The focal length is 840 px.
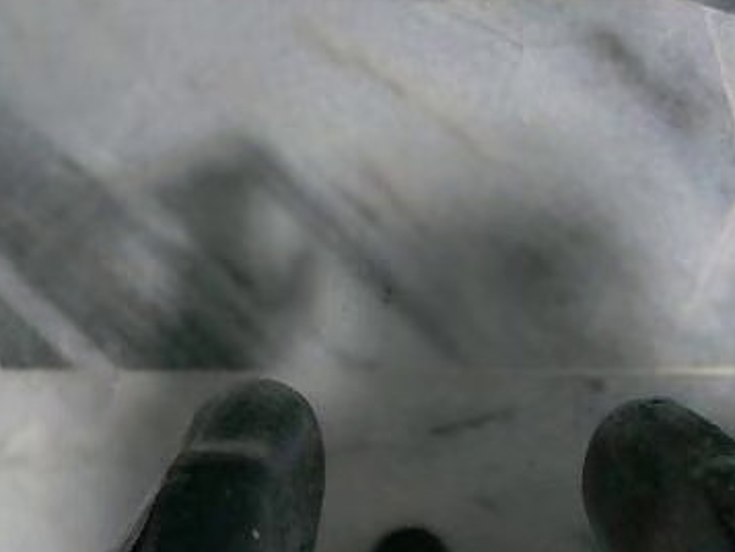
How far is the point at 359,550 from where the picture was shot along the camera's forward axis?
629mm

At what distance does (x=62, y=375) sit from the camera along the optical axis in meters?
0.656

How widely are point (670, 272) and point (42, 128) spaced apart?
521 mm

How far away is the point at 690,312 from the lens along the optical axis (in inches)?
26.61

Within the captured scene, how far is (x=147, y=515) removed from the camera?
6.7 cm

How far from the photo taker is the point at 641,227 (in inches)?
27.07

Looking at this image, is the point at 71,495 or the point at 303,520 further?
the point at 71,495

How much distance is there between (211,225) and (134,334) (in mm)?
105

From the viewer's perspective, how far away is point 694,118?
0.708 meters

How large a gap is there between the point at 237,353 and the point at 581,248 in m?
0.289

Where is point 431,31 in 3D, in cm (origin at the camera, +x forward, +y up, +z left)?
(71.5, 20.0, -5.4)

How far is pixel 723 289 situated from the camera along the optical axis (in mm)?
681

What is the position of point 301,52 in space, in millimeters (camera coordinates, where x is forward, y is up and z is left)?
(709, 181, 53)

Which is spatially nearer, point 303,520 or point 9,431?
point 303,520

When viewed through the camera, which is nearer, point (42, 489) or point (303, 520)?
point (303, 520)

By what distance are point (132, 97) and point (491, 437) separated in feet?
1.301

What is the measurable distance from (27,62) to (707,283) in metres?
0.582

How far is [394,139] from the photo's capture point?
69.6 cm

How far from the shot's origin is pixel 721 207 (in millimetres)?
694

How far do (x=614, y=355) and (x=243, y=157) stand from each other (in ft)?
1.108

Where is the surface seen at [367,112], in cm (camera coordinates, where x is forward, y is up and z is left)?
(70.0, 13.2, -0.1)
